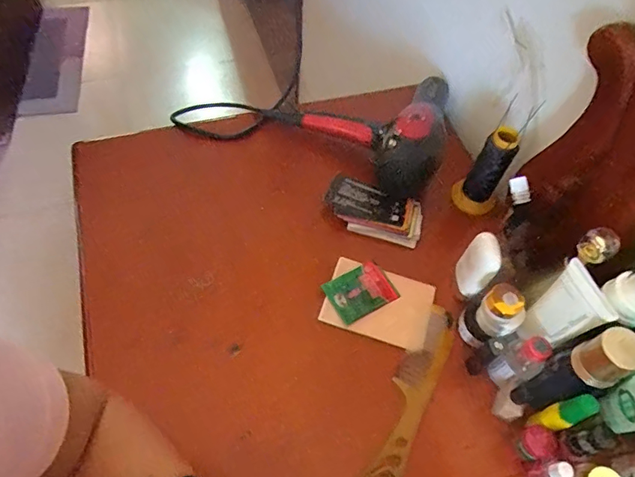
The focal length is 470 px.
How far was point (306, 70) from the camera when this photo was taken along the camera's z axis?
4.125ft

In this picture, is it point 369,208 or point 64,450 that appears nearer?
point 64,450

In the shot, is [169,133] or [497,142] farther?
[169,133]

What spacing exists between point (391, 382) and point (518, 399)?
0.126 meters

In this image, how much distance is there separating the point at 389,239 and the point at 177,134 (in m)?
0.317

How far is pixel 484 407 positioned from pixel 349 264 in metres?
0.216

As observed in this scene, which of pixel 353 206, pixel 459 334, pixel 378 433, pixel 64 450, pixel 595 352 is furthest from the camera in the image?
pixel 353 206

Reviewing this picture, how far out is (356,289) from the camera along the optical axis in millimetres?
555

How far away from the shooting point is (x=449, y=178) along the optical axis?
61.7cm

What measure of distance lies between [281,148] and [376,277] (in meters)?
0.244

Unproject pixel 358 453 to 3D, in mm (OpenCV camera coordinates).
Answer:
(41, 214, 469)

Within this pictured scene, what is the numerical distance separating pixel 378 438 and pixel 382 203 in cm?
27.9

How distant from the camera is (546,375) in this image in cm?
46.3

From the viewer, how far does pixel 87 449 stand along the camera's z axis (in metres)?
0.308

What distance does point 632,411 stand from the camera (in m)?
0.398

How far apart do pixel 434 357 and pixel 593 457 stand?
0.545ft

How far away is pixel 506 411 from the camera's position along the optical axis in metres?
0.475

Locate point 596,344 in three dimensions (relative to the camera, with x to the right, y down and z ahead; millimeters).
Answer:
(238, 90, 399)

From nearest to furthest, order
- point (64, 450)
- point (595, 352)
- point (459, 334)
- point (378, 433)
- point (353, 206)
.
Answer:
point (64, 450) → point (595, 352) → point (378, 433) → point (459, 334) → point (353, 206)

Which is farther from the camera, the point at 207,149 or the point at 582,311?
the point at 207,149

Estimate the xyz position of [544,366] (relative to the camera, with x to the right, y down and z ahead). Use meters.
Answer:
(0.225, 0.126, 0.464)

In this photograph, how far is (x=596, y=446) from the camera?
16.80 inches

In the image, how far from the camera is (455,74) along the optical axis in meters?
1.050
